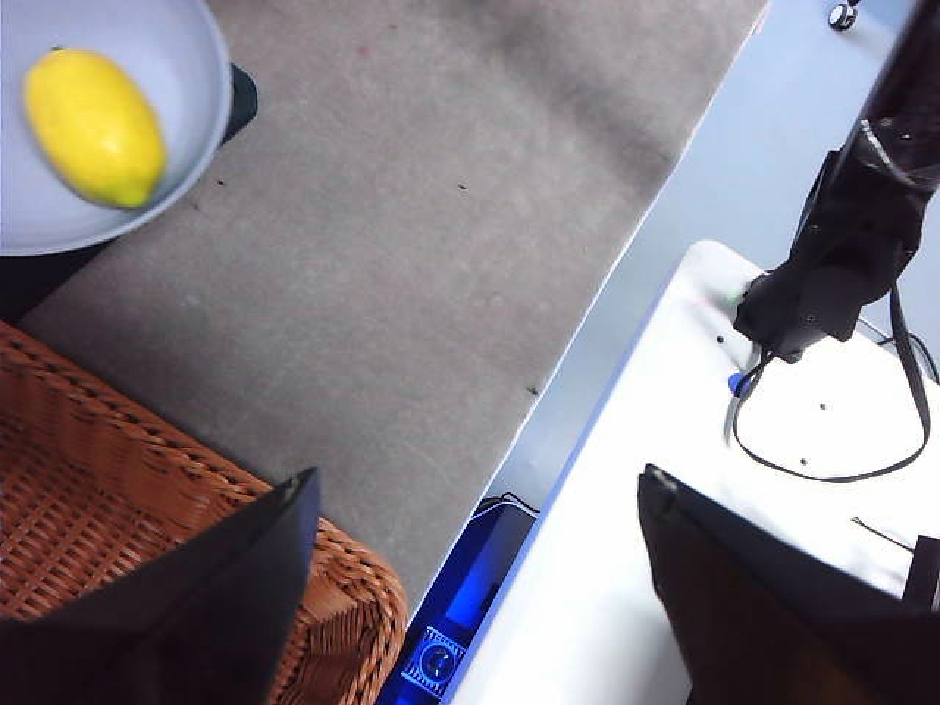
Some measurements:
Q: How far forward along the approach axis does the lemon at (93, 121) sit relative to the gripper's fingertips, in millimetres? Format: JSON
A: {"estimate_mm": 282}
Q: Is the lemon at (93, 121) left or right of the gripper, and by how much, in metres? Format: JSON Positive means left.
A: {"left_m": 0.217}
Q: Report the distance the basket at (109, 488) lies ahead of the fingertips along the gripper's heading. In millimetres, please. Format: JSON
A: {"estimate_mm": 189}
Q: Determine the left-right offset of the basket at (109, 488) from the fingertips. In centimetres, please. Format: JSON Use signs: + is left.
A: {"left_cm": 19.4}
